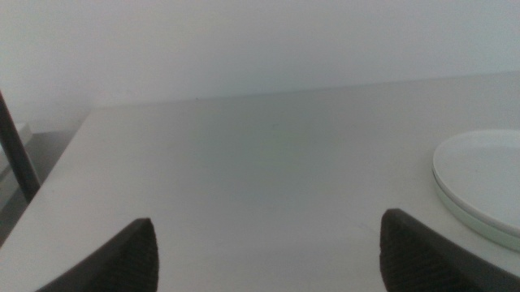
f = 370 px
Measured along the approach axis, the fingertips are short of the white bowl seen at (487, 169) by 11.2 in.
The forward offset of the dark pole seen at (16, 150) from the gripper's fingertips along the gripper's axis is 10.5 in.
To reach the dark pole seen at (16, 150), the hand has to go left.
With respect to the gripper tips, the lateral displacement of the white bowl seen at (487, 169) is 10.1 in to the right.
